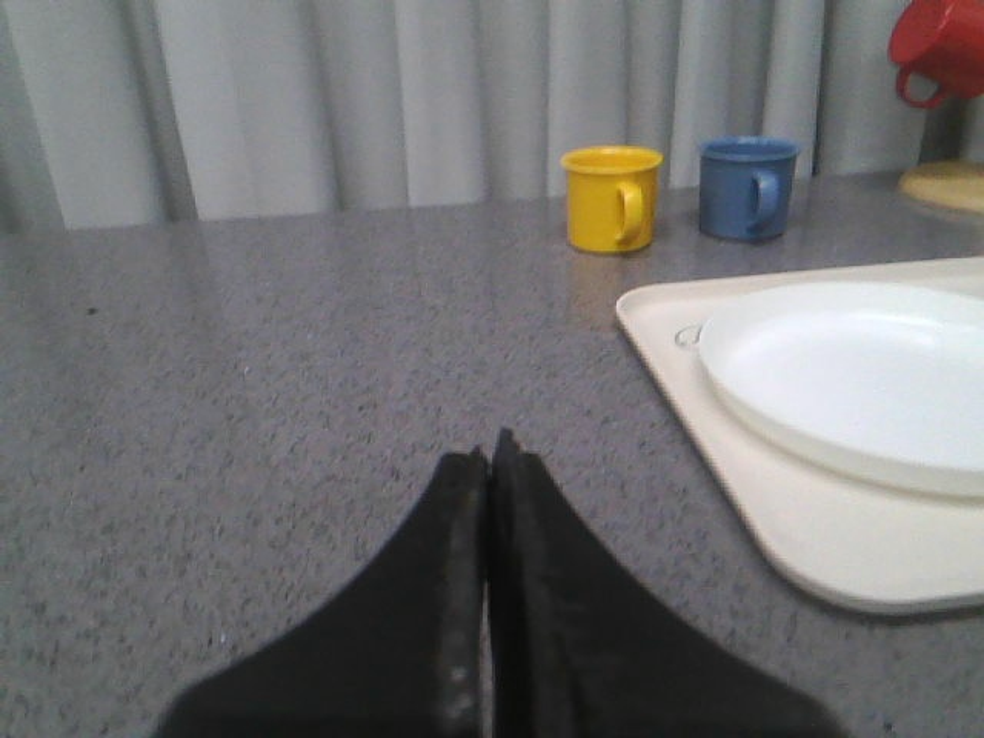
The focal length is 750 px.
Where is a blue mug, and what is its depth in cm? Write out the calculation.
Position in the image: (746, 169)
Edge pixels: (699, 186), (790, 190)
Span in the image = sqrt((790 - 699)^2 + (190 - 186)^2) = 91 px
True span: about 6.6 cm
Distance = focal length * true span / span in the image = 750 * 6.6 / 91 = 54.4 cm
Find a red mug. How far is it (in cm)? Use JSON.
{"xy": [938, 37], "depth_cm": 58.1}
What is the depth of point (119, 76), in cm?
65.4
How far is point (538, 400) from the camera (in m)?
0.379
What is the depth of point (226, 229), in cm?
67.1
